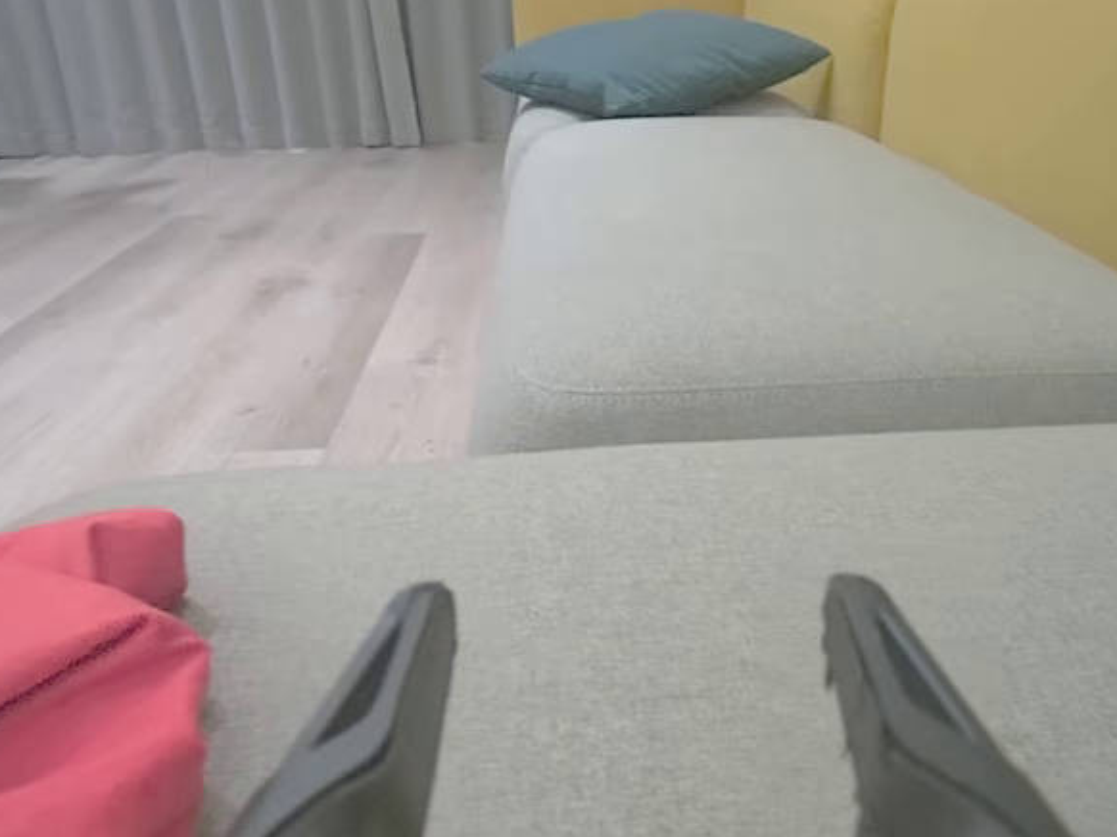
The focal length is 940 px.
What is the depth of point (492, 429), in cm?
66.9
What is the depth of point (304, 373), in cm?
154.1
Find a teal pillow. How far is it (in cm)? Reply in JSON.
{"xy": [672, 60], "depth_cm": 159.2}
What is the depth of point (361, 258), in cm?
215.0
